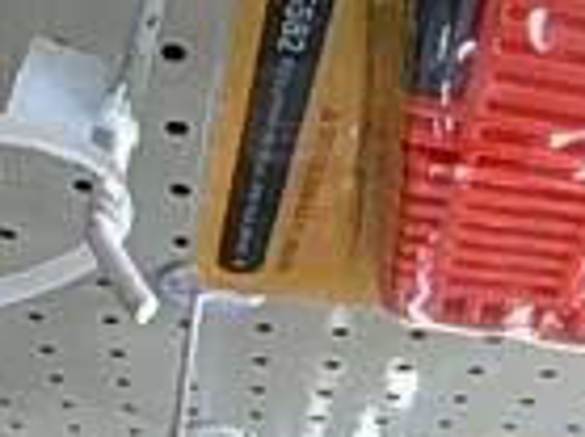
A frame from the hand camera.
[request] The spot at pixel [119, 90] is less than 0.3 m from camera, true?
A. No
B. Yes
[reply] B.
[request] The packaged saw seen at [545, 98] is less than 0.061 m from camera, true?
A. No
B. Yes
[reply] A.
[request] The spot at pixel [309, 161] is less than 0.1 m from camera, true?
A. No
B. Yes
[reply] A.
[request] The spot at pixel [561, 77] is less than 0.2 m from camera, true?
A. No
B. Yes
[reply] B.
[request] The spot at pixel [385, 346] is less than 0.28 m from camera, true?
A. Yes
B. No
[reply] B.
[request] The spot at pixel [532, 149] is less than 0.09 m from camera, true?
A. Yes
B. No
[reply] B.
